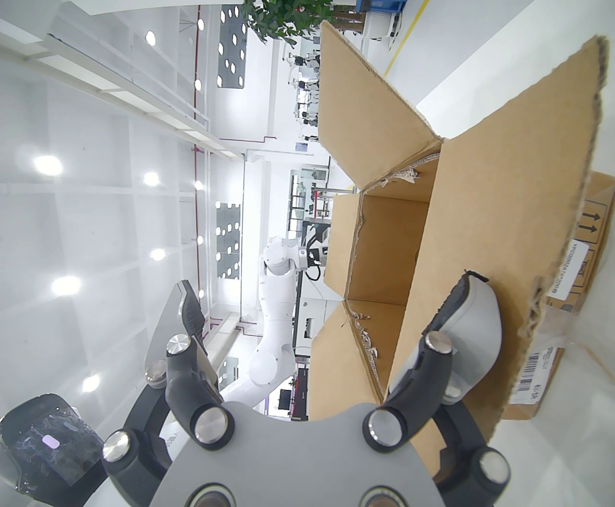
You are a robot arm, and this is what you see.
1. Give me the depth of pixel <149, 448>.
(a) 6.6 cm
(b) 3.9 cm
a
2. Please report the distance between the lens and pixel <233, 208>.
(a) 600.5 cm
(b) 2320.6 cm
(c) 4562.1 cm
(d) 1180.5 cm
a
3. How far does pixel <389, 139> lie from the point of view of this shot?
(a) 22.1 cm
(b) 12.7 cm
a
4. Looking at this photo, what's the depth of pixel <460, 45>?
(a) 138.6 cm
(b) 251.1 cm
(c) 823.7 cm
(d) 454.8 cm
a
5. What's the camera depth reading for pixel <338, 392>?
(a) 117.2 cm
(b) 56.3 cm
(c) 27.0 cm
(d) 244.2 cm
c
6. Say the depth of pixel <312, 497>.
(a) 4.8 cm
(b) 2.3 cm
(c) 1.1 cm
a
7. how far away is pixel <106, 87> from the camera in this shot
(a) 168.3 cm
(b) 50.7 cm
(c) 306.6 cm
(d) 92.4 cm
c
